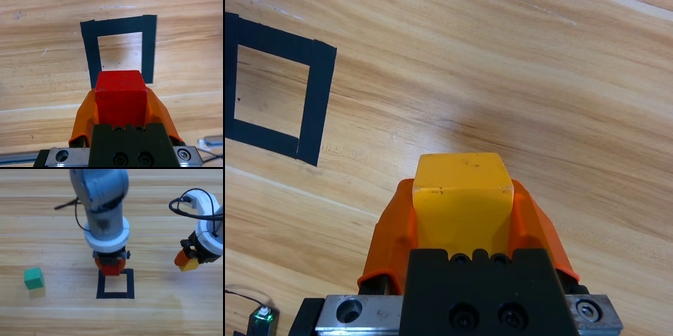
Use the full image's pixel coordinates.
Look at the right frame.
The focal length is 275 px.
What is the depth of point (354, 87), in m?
0.221
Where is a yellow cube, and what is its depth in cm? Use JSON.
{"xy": [462, 199], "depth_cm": 12.0}
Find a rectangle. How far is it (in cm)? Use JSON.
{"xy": [312, 105], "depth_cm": 22.9}
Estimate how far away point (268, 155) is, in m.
0.246
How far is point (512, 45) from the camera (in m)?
0.201
